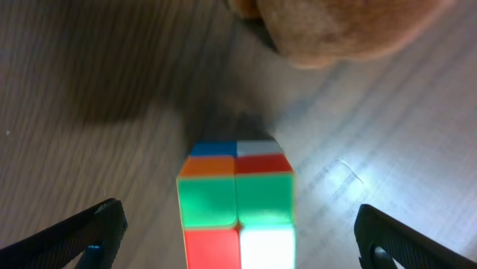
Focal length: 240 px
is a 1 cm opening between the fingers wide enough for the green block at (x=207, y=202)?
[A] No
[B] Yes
A
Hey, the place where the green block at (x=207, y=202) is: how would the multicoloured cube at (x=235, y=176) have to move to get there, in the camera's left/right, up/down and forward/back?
left by 1.2 cm, then down by 1.1 cm, then forward by 0.2 cm
